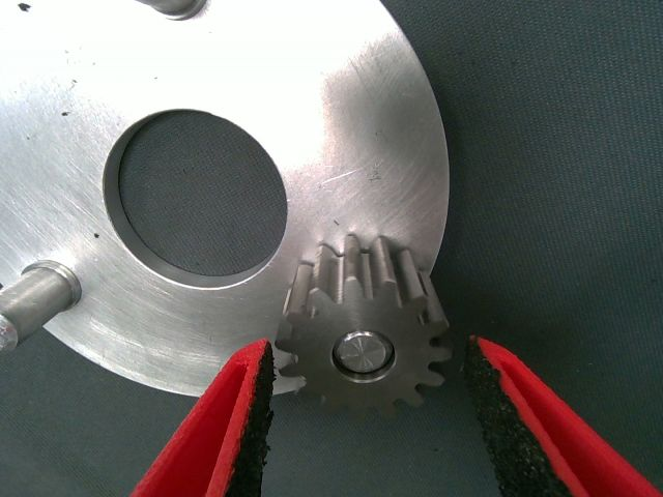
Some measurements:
- What width must the gripper clear to close on the planetary gear (inches)?
- roughly 1.4 inches
- Give me the depth of the disc. [inches]
- roughly 3.9 inches
- Report the depth value at the planetary gear. [inches]
- roughly 3.5 inches
